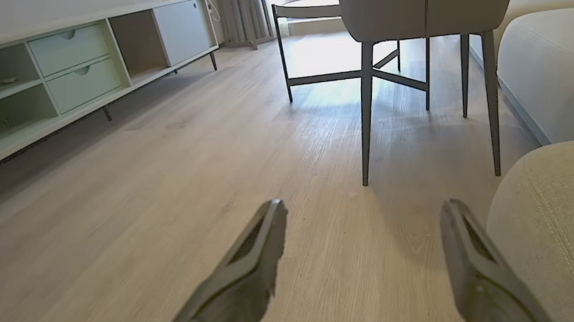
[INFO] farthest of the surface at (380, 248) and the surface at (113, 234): the surface at (113, 234)
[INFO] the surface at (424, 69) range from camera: 1.93 m
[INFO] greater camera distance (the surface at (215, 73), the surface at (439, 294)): the surface at (215, 73)
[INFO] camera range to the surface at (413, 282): 0.75 m
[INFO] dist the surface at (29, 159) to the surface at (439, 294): 1.92 m
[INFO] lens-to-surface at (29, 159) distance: 1.95 m
